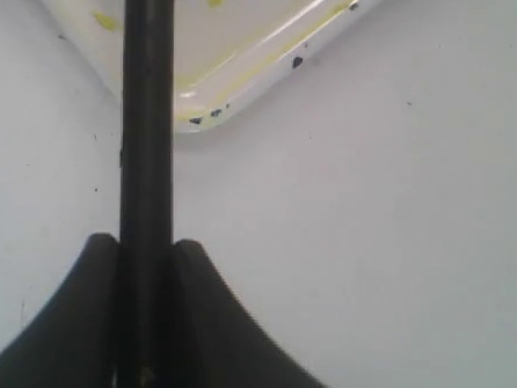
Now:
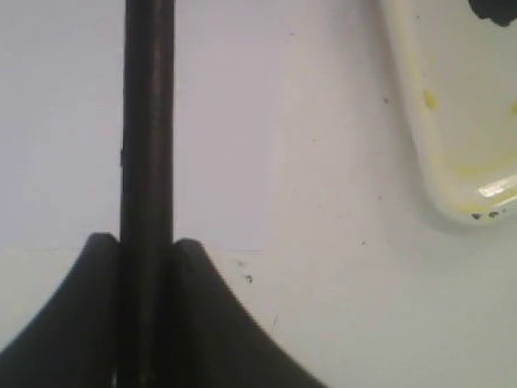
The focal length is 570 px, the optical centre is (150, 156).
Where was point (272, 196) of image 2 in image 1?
out of view
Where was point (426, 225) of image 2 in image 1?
hidden
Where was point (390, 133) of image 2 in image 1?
[79, 67]
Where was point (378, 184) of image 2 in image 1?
[87, 121]
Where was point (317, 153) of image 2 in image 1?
[3, 113]
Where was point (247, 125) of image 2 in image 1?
out of view
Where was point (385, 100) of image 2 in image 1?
[60, 36]
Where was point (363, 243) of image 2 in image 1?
[94, 187]
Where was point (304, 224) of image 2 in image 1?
[16, 189]
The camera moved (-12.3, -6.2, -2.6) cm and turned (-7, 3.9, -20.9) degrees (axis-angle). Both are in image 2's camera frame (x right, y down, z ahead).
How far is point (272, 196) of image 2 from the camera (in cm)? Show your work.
In image 1: out of view, so can't triangulate
Depth by eye: about 23.0 cm
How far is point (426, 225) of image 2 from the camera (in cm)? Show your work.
In image 1: hidden, so can't triangulate
Depth by eye: about 24.7 cm
